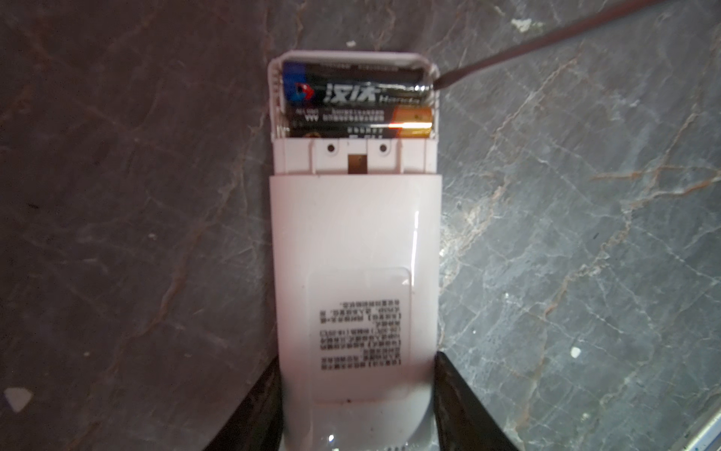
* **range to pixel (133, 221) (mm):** 86
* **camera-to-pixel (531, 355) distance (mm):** 109
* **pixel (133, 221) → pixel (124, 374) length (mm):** 53
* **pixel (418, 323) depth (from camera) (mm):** 82
